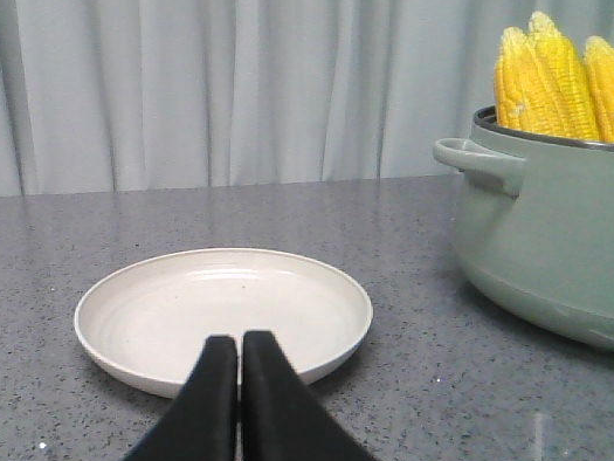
Dragging the cream plate at 145,321 to the left in the image: toward the centre or away from the centre?
=> away from the centre
Sliding the pot at 539,208 straight sideways out of the frame, which way is the shorter trip, right or left?
=> right
